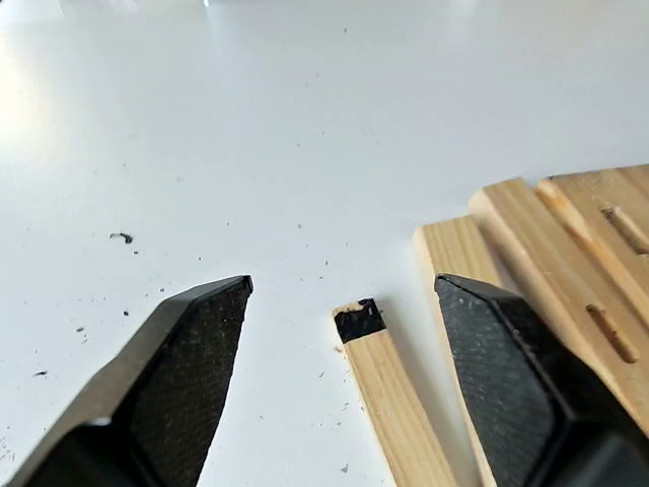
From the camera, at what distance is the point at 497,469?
67mm

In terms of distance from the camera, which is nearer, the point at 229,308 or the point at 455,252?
the point at 229,308

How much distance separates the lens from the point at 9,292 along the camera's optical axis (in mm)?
166

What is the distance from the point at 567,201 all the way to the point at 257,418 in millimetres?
213

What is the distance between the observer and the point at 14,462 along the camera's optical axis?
12.4 cm

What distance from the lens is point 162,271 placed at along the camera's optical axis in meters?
0.176

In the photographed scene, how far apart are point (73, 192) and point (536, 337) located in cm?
26.6

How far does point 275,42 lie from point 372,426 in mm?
367

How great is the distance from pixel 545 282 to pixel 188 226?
0.682 feet

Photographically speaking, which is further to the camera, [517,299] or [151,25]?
[151,25]

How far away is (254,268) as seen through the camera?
0.179 m

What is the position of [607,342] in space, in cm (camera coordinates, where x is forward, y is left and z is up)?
(14.4, -12.8, -3.7)

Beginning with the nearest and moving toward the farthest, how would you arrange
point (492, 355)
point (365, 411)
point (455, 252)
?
point (492, 355) < point (365, 411) < point (455, 252)

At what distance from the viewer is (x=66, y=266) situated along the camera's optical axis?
17.6 centimetres

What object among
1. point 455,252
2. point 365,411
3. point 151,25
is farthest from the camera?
point 151,25

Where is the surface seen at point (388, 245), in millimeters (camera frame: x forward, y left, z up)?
(192, -34, 11)

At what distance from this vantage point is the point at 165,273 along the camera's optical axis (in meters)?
0.176

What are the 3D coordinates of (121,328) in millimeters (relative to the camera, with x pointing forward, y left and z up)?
(158, 110, -33)

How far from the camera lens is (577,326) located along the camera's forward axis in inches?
5.86

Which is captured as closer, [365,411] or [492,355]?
[492,355]

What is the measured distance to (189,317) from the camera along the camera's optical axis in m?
0.066

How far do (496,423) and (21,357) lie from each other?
20.5 centimetres
